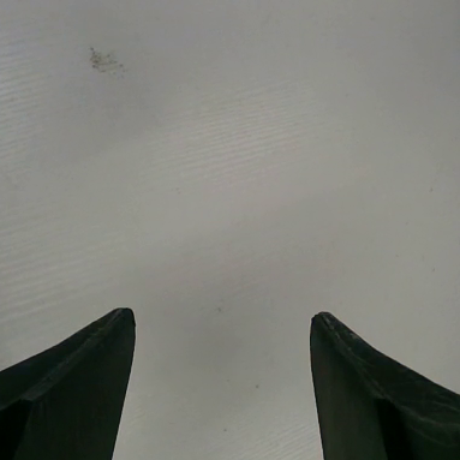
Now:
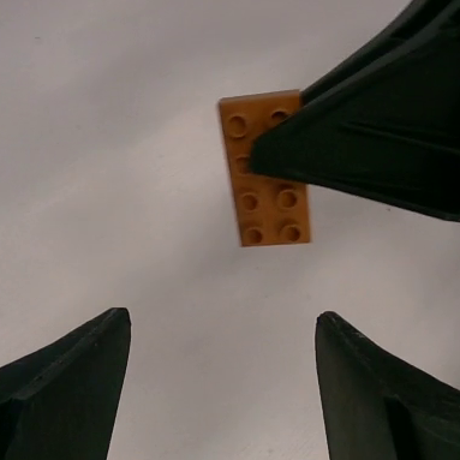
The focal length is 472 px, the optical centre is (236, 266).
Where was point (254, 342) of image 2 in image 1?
[372, 294]
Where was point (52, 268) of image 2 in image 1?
[228, 165]
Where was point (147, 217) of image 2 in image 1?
[317, 147]
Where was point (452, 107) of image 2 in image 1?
out of view
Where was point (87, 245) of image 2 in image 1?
[261, 155]
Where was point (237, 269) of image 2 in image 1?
[378, 221]
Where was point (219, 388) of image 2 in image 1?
hidden
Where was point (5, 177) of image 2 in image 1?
[214, 71]
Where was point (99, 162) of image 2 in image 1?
[292, 83]
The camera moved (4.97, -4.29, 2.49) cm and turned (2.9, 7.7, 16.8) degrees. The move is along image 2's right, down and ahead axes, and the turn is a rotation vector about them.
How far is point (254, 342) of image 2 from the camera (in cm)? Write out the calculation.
In image 1: (372, 294)
Lens distortion: small
With the camera's turn undone = (372, 294) rotated by (-2.9, -7.7, -16.8) degrees = (312, 286)
Shift in x = 312 - 254 = 58 px
Pixels from centre = 312 - 236 = 76 px
Depth = (focal length * move right - pixels from centre * move ahead) / shift = (472 * 4.97 - 76 * 2.49) / 58 = (2345.84 - 189.24) / 58 = 2156.6 / 58 = 37.2 cm
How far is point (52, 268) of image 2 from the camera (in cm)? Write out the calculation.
In image 1: (228, 165)
Lens distortion: small
With the camera's turn undone = (228, 165) rotated by (-2.9, -7.7, -16.8) degrees = (140, 204)
Shift in x = 140 - 52 = 88 px
Pixels from centre = 140 - 236 = -96 px
Depth = (focal length * move right - pixels from centre * move ahead) / shift = (472 * 4.97 - (-96) * 2.49) / 88 = (2345.84 - (-239.04)) / 88 = 2584.88 / 88 = 29.4 cm
